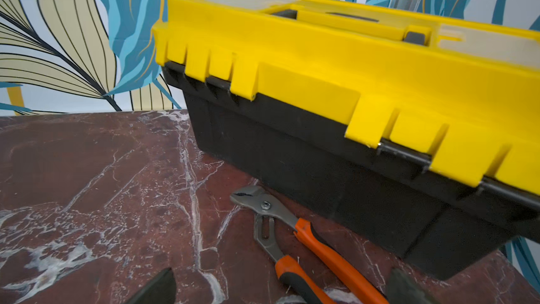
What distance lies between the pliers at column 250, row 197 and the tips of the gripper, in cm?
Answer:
16.0
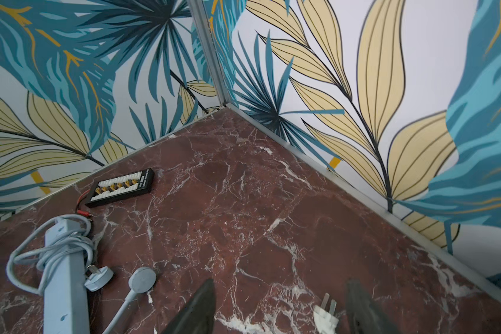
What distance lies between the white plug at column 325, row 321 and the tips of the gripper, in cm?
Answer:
25.8
